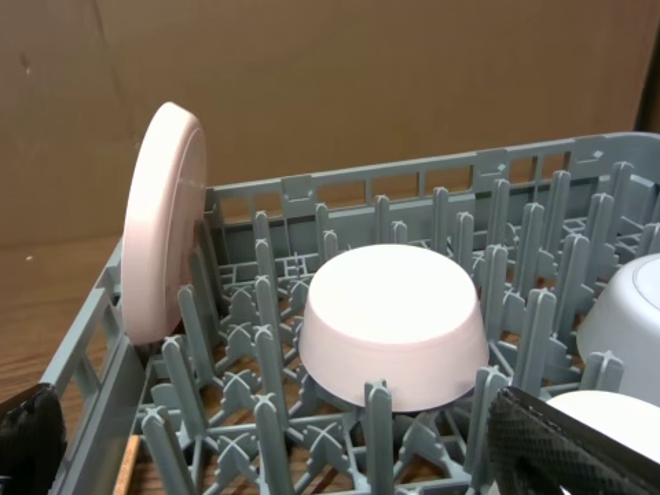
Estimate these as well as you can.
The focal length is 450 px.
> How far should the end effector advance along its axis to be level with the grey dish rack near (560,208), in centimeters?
30.2 centimeters
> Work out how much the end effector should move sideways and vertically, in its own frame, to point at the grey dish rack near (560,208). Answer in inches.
Right: 10.0 inches and down: 2.4 inches
